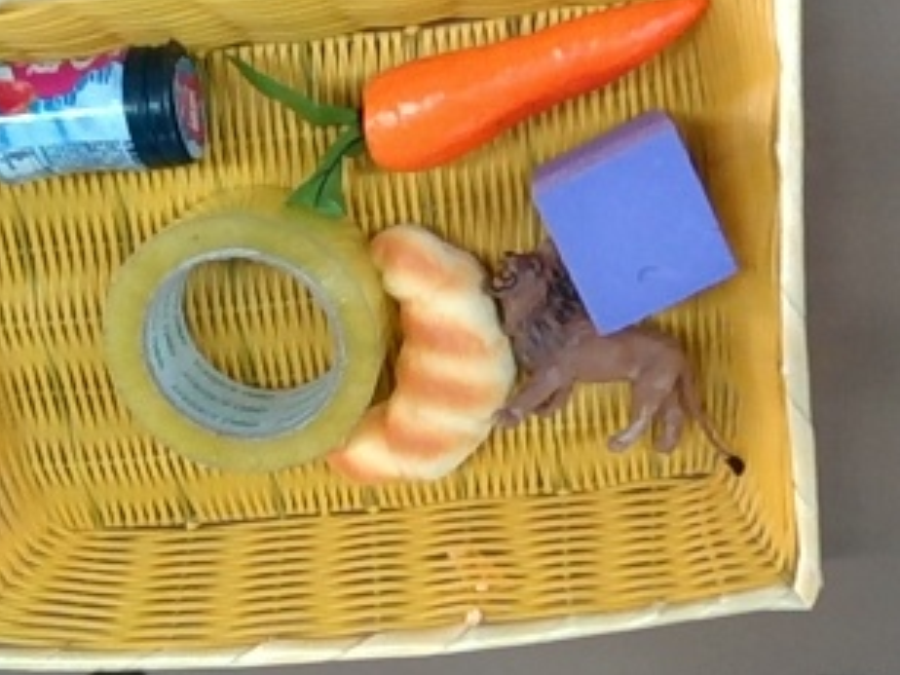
Which has the shorter real-world length, the yellow basket at column 65, row 544 or the tape? -> the tape
If the robot picked up the tape, would it need to carry it left or right to reach the yellow basket at column 65, row 544? -> left
Seen from the wrist camera, is moving the striped croissant toy toward the tape a move to the right or to the left? -> left
If the robot picked up the striped croissant toy, which way would it have to carry it in the image to reach the yellow basket at column 65, row 544, down or up? -> down
quick one: in the image, would the tape go down or up to get to the yellow basket at column 65, row 544? -> down
